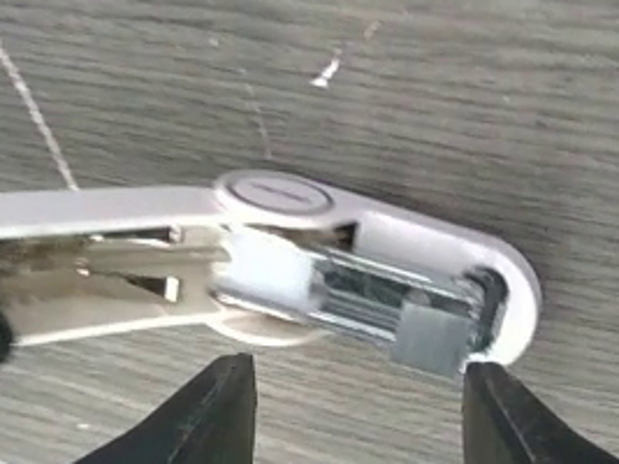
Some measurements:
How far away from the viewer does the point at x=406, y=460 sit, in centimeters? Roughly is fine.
About 20 cm.
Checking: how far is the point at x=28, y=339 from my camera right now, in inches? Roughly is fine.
About 6 in.
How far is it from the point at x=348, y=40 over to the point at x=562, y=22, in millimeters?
About 42 mm.
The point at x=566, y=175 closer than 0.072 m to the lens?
No.
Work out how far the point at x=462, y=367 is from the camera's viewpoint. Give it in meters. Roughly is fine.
About 0.17 m.
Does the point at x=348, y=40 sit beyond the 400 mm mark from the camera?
No.
